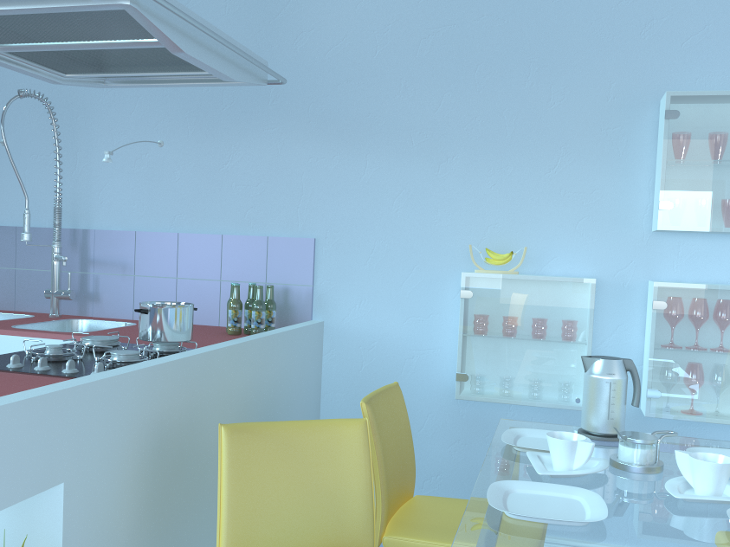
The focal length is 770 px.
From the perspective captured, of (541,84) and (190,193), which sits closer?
(541,84)

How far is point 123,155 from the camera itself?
320cm

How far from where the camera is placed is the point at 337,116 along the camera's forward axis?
2.97 meters

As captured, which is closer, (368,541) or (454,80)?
(368,541)

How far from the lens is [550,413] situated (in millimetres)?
2792

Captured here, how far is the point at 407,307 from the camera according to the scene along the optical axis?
2915 millimetres

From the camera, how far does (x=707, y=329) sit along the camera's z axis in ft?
8.23

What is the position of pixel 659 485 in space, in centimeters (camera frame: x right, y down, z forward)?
(65, 47, 171)

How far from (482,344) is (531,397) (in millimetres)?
246

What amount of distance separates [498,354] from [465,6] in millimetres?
1273

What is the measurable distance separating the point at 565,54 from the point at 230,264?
1488 millimetres

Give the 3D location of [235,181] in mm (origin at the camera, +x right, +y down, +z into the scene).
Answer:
(-521, -370, 3079)

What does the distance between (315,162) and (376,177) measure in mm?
251

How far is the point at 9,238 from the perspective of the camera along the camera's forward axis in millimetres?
3334

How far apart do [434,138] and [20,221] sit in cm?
184

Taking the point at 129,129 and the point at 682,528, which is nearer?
the point at 682,528

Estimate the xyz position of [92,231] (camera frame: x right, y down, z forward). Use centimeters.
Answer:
(-116, -18, 323)

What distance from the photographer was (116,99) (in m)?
3.20

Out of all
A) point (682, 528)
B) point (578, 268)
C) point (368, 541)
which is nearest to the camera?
point (682, 528)

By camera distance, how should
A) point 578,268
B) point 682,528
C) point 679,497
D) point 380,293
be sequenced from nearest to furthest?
point 682,528 < point 679,497 < point 578,268 < point 380,293

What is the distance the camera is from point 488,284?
268 centimetres

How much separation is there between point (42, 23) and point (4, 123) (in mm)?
1722

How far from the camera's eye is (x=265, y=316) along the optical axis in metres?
2.85
